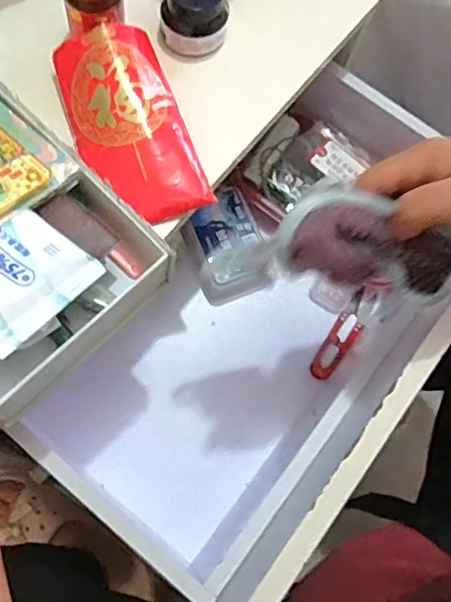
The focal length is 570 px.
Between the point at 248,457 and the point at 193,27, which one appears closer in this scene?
the point at 193,27

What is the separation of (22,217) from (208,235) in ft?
0.73

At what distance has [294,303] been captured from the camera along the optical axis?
21.71 inches

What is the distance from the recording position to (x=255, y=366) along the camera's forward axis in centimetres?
53.0

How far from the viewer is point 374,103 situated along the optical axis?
0.52 meters

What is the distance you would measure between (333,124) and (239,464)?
0.33 metres

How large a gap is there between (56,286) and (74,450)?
21.6 cm

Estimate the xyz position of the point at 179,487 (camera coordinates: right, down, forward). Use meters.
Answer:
(-0.041, 0.159, 0.491)

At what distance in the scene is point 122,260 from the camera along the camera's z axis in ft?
1.23

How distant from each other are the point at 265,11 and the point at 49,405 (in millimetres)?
381

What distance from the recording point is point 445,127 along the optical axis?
0.55m

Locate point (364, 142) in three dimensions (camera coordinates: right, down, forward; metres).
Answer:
(0.129, -0.149, 0.550)

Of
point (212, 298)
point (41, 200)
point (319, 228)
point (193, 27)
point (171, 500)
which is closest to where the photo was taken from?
point (319, 228)

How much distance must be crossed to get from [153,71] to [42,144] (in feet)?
0.35

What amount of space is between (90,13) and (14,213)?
0.17 metres

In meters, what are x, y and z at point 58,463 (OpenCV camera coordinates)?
(-0.119, 0.115, 0.398)

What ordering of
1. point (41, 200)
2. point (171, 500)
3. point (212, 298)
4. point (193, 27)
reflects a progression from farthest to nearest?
point (212, 298) > point (171, 500) > point (193, 27) > point (41, 200)

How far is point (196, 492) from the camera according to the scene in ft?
1.61

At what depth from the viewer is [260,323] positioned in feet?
1.78

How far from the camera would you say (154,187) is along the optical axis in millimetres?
388

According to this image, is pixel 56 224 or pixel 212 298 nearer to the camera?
pixel 56 224

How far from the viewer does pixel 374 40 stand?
525 mm

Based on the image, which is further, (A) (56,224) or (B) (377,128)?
(B) (377,128)
